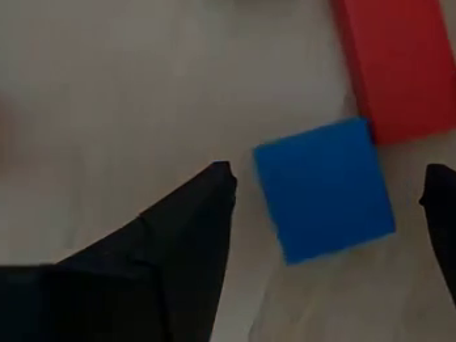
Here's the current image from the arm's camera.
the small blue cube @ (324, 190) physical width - 3.1cm
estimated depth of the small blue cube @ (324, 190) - 11.2cm
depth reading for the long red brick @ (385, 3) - 12.6cm
